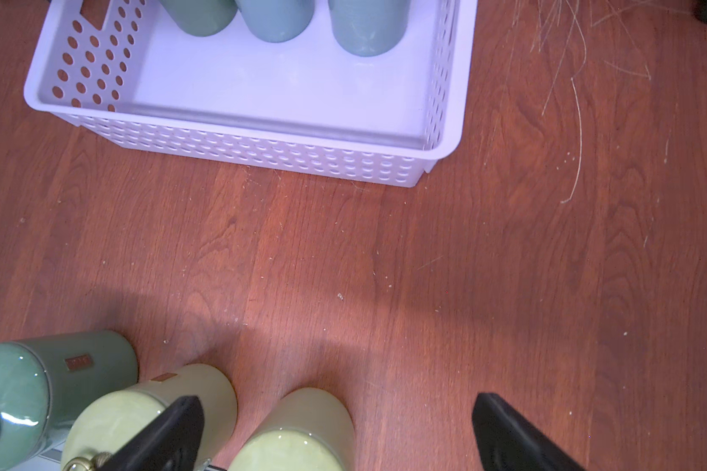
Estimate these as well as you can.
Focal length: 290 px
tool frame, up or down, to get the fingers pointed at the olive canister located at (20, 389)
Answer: Down.
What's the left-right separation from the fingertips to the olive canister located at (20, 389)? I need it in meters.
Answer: 0.210 m to the left.
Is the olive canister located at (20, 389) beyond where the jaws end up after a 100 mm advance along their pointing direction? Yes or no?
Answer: No.
